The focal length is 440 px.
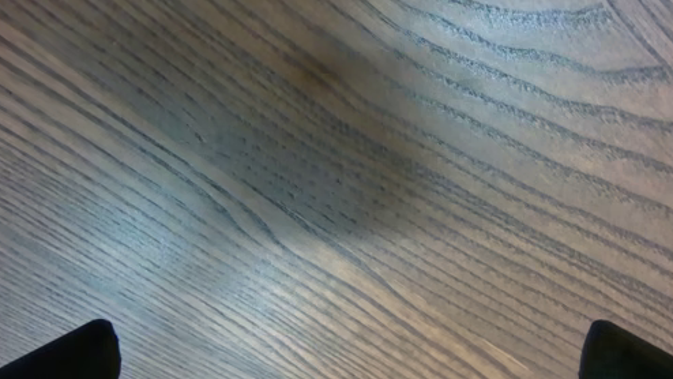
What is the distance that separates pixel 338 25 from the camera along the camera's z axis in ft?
0.462

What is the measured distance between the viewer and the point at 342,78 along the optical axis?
148mm

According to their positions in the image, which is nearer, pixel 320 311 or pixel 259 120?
pixel 259 120

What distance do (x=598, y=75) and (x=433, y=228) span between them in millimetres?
77

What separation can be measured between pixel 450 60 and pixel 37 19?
0.437 ft

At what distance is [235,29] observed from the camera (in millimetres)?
141

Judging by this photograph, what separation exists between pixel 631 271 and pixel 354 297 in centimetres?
11.4

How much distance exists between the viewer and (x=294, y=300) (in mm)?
185

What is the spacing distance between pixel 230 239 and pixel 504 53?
4.69 inches

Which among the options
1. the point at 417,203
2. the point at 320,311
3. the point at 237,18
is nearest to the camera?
the point at 237,18

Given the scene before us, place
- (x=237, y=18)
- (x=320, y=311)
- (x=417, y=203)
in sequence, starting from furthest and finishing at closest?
1. (x=320, y=311)
2. (x=417, y=203)
3. (x=237, y=18)

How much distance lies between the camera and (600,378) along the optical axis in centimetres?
8.0

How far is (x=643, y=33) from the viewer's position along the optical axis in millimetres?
141

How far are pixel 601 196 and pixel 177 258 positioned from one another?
0.166m

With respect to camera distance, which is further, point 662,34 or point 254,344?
point 254,344

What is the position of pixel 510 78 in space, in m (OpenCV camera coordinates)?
(0.058, -0.037, 0.147)

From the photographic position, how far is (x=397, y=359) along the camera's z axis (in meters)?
0.198

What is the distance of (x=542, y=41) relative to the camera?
5.61 inches

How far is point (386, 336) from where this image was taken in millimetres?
193

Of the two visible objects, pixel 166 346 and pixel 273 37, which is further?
pixel 166 346

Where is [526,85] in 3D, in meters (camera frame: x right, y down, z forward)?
(0.064, -0.035, 0.148)

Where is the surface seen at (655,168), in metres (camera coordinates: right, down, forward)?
(0.118, -0.008, 0.161)

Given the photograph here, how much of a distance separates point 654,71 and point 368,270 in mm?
123
